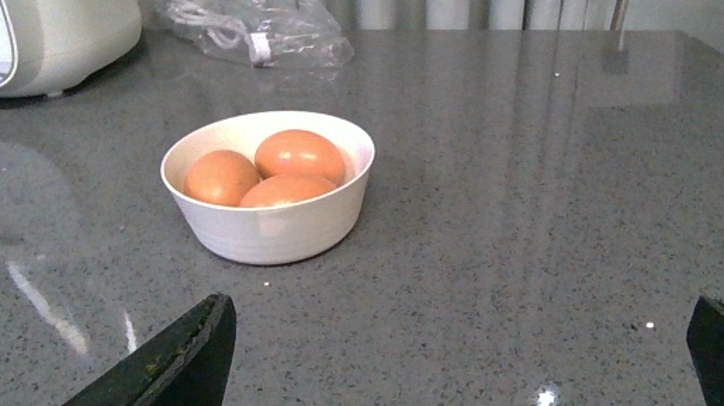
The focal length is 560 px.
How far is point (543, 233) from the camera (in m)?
0.34
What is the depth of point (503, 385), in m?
0.24
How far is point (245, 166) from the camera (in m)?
0.33
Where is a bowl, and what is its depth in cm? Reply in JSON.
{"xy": [260, 236], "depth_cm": 28.8}
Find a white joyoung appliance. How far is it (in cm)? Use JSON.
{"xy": [48, 13], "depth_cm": 47.1}
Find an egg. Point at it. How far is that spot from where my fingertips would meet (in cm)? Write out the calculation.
Where the fingertips would meet: at (451, 313), depth ≈ 10.0 cm
Egg: at (288, 152), depth ≈ 34.3 cm
Forward = object depth - fingertip depth = 34.3 - 10.0 = 24.3 cm
Right of the fingertips ≈ -8.0 cm
Down from the fingertips ≈ -4.4 cm
Total distance = sqrt(forward^2 + right^2 + down^2) = sqrt(24.3^2 + (-8.0)^2 + (-4.4)^2) = 26.0 cm
